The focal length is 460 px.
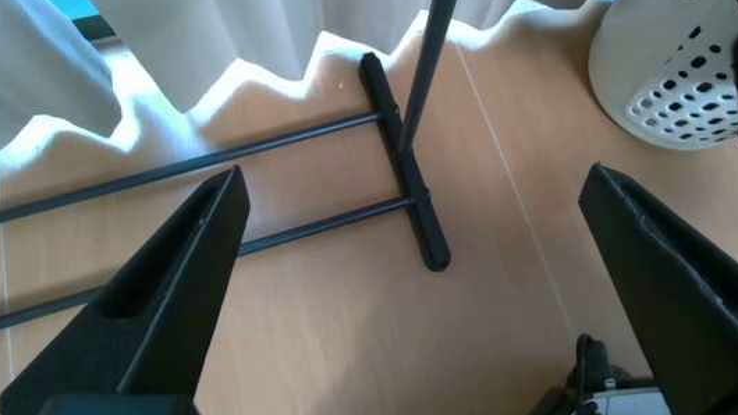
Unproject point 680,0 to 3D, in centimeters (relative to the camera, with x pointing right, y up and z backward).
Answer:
(41.9, 27.9, -59.2)

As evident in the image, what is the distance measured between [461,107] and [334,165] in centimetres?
25.7

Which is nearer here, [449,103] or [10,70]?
[10,70]

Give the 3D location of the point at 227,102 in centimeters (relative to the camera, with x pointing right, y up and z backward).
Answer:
(-25.0, 18.7, -81.9)

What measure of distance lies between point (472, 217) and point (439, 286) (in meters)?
0.131

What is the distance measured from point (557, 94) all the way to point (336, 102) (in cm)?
41.9

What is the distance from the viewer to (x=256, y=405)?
68.7 centimetres

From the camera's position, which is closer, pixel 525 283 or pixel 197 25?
pixel 197 25

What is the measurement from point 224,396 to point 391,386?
249mm

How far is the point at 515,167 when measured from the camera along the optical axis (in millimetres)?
807

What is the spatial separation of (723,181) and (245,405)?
0.914 metres

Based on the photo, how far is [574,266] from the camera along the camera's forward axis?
2.498ft

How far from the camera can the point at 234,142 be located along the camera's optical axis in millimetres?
800

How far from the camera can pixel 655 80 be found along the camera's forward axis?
69.6cm

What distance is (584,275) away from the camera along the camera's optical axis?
0.757 m

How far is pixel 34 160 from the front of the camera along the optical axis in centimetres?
77.6

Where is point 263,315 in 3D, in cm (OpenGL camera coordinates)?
(-16.3, -16.8, -72.2)

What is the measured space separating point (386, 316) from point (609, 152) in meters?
0.506

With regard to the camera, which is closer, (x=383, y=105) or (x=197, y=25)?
(x=197, y=25)

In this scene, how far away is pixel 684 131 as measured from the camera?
2.428 feet

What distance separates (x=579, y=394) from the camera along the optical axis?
481mm
